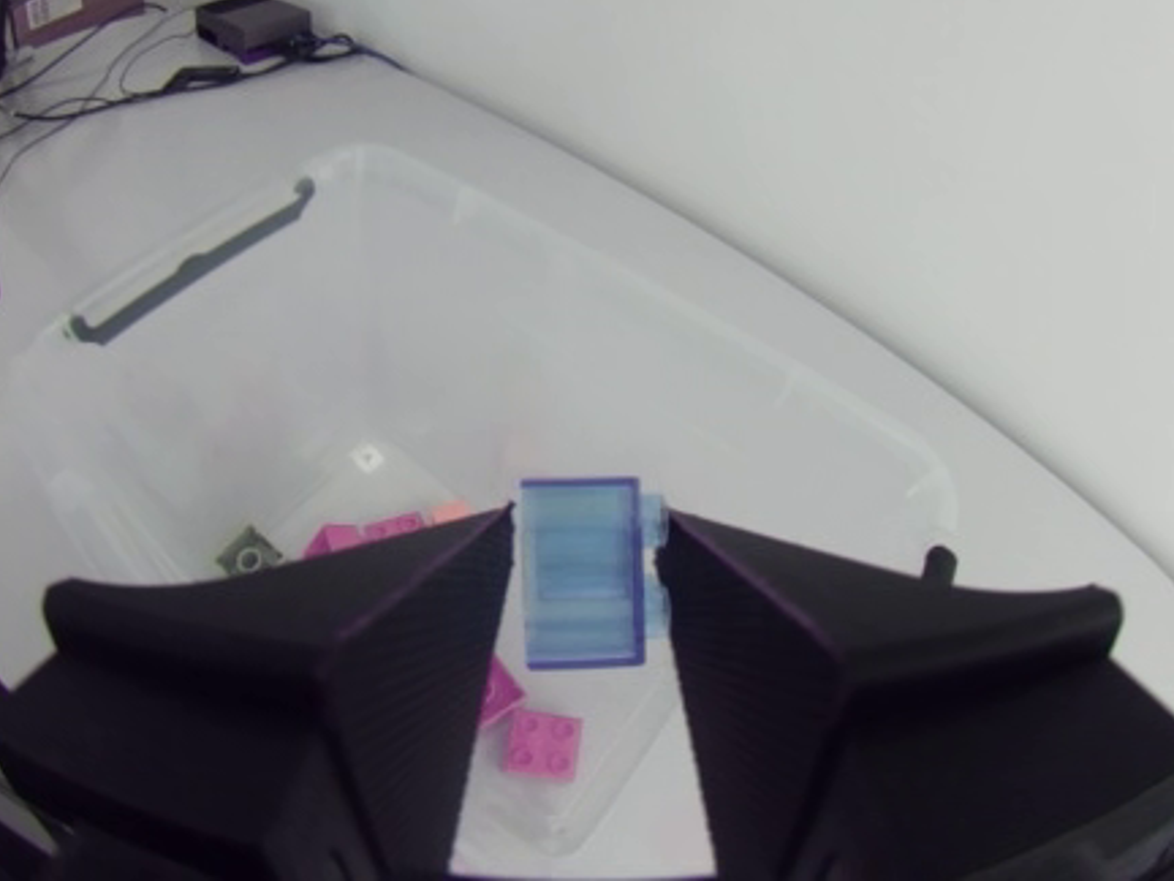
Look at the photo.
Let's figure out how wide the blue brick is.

2.0 cm

